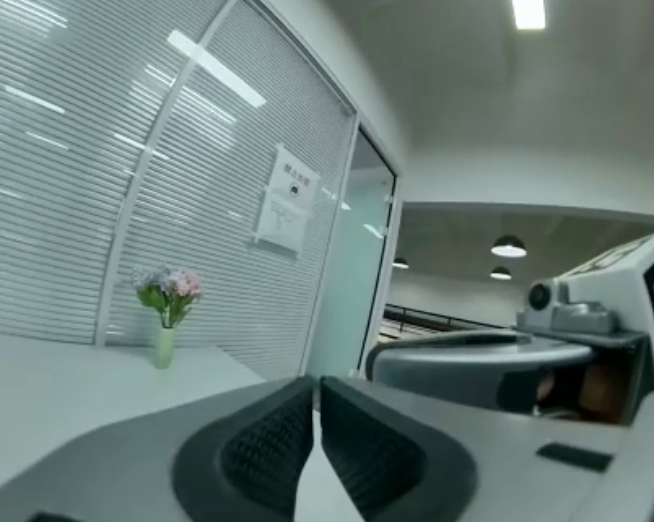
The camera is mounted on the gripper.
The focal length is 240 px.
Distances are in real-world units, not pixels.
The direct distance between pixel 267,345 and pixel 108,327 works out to 746 millimetres.
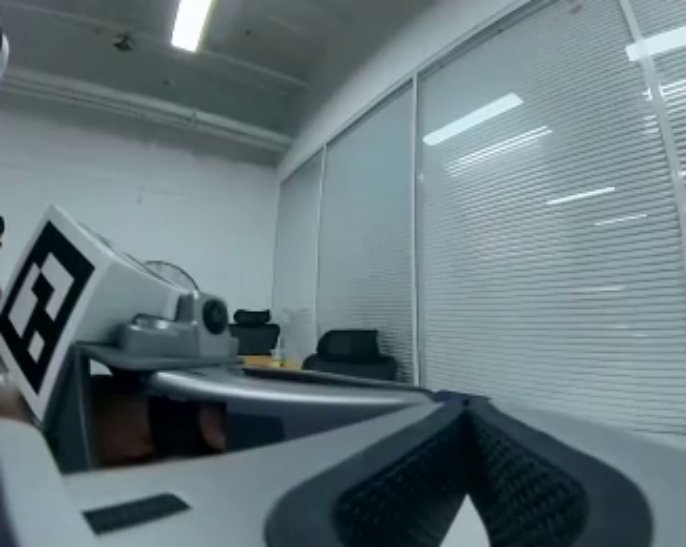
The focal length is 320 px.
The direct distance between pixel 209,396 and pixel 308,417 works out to 34 millimetres.
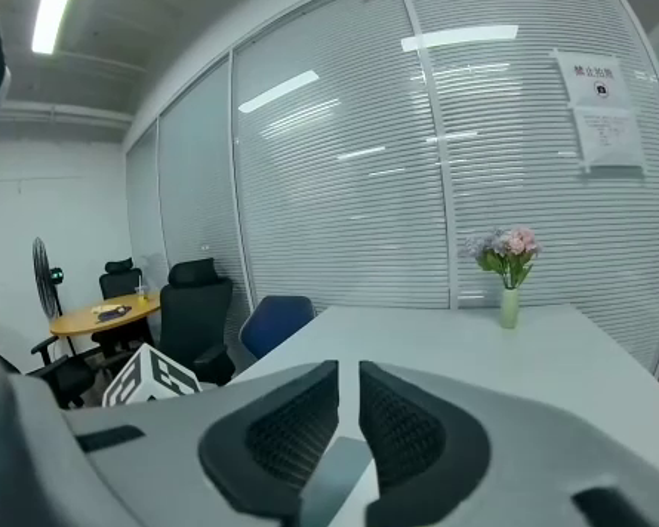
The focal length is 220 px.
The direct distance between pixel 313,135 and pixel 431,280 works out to 832 millimetres.
